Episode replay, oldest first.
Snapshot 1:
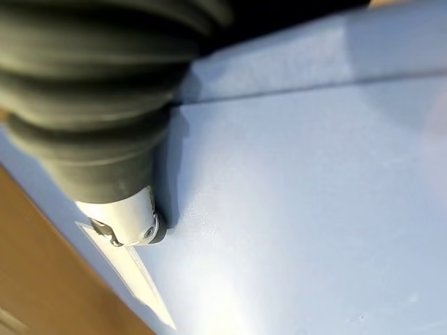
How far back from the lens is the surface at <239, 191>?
Around 3.3 in.
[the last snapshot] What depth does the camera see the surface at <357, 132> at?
That's 2.0 in.
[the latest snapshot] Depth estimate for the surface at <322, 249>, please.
3.2 in.
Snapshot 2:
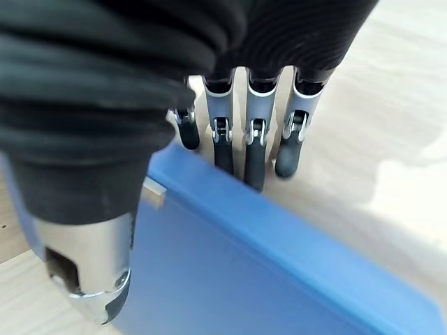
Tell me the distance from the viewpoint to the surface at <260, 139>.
About 5.3 in from the camera.
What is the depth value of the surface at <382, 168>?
It's 5.7 in away.
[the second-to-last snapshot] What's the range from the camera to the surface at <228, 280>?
Depth: 5.3 in.
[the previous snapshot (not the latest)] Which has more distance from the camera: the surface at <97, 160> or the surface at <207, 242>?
Probably the surface at <207, 242>.
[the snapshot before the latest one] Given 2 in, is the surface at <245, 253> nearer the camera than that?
No
